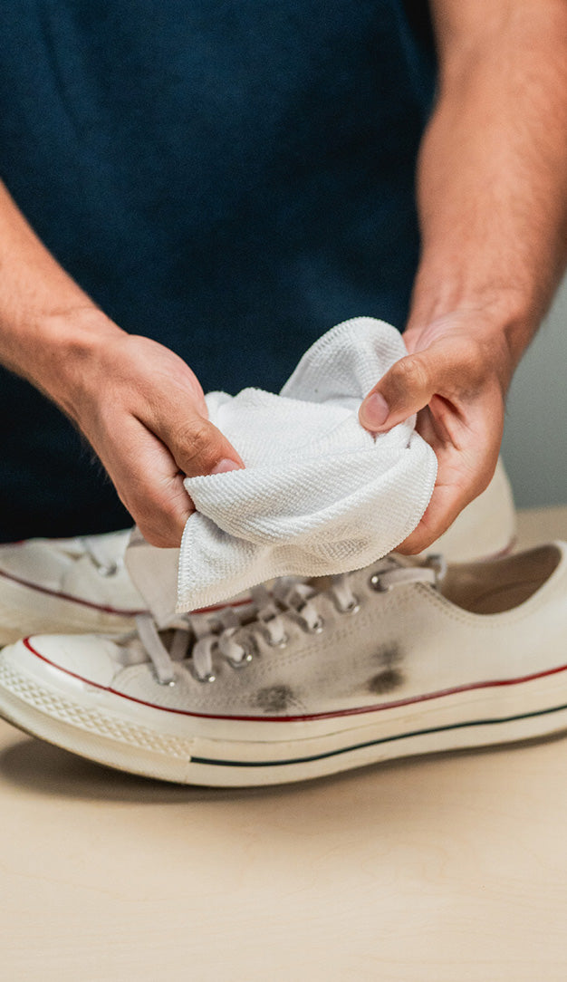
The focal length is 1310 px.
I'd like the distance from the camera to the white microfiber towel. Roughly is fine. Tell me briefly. Approximately 55 cm.
